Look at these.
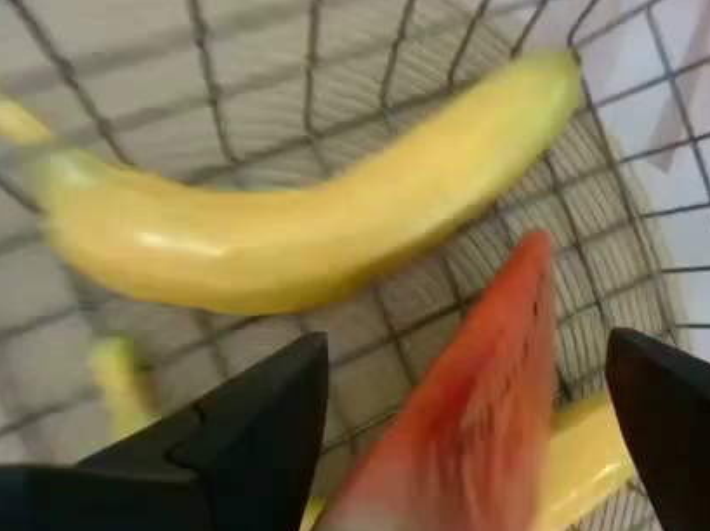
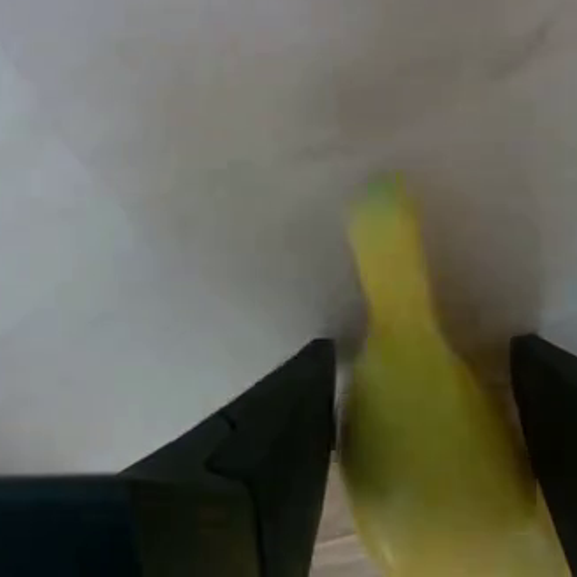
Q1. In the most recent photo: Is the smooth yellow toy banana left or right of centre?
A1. right

